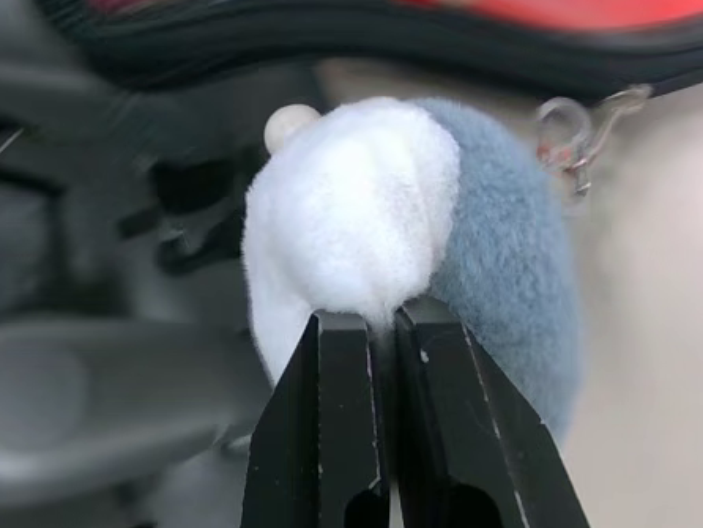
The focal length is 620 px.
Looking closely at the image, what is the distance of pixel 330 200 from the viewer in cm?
9.4

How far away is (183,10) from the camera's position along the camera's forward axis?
0.594 ft

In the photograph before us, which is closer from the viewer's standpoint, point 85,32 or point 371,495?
point 371,495

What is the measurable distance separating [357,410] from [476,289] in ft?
0.129

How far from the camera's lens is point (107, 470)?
1.029 feet

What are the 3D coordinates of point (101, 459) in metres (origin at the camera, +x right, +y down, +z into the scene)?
(-0.126, 0.099, 0.306)

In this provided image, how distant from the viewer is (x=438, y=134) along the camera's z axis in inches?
4.10

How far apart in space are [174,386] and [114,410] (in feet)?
0.159

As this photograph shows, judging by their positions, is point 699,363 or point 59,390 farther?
point 59,390

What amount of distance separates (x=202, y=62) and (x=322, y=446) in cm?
15.4

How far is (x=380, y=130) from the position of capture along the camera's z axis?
101 millimetres

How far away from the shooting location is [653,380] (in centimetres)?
18.7

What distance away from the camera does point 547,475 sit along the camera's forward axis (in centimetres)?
6.7

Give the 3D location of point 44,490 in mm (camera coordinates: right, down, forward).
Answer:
(-144, 107, 282)

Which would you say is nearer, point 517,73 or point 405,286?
point 405,286

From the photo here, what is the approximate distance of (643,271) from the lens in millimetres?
193

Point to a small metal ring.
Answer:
(576, 128)
